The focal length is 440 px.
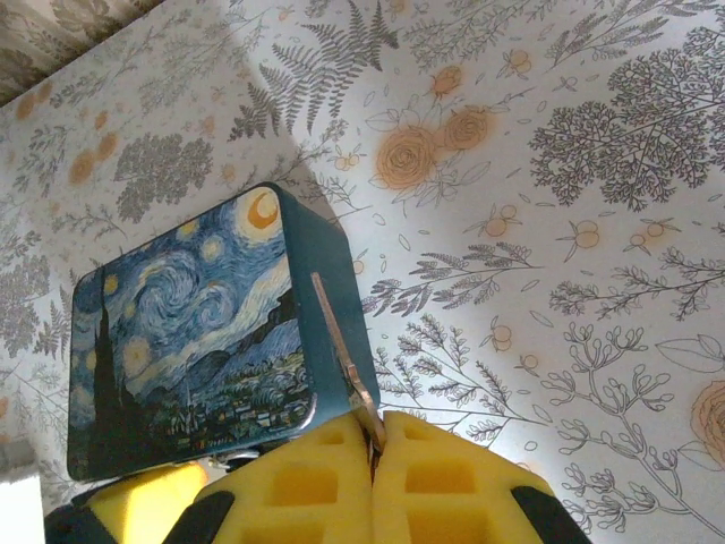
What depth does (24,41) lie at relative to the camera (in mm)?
508

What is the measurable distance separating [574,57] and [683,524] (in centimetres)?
24.1

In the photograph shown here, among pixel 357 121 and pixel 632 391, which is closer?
pixel 632 391

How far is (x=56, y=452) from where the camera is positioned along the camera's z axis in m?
0.382

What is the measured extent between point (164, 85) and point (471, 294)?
0.364m

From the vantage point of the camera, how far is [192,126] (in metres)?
0.393

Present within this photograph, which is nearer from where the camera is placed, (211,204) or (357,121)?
(357,121)

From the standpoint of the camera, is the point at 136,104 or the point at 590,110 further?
the point at 136,104

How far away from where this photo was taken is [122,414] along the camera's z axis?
24.4 centimetres

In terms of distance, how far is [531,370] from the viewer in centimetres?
22.8

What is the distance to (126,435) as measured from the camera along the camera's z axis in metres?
0.239

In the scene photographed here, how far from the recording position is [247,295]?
0.730 feet

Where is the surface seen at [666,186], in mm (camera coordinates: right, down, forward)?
(150, -42, 218)

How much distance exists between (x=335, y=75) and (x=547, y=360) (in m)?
0.248

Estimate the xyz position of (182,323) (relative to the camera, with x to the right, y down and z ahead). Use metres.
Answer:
(-0.099, 0.028, 0.238)

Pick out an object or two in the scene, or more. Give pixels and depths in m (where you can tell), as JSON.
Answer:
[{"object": "tin", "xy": [194, 339], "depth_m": 0.232}, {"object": "key", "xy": [340, 346]}]

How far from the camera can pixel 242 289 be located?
22.4 centimetres

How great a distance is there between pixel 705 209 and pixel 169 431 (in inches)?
11.27
